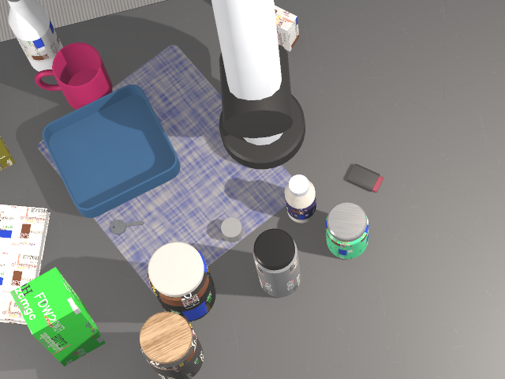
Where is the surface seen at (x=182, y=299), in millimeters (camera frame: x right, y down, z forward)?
(-99, 156, 1825)

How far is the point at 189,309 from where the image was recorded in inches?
73.86

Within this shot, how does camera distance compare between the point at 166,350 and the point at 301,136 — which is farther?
the point at 301,136

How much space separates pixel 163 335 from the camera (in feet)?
5.92

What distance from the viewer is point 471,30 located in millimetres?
2077

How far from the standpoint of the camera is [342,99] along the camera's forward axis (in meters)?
2.05

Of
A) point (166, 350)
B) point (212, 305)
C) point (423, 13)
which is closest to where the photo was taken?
point (166, 350)

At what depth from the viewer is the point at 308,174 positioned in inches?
79.26

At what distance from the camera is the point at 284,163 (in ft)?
6.62

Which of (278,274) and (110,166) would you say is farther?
(110,166)

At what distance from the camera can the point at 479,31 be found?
207.5 centimetres

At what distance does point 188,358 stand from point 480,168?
21.59 inches

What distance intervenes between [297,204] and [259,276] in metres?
0.12

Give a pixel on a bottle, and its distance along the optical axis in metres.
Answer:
[301, 199], 1.903 metres

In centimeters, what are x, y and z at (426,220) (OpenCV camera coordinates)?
(26.7, 4.8, 197.2)

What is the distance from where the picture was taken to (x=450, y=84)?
204.7 cm

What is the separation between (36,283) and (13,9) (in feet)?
1.44

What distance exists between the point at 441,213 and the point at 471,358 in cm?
22.9

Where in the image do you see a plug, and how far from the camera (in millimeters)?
[365,178], 1992 millimeters
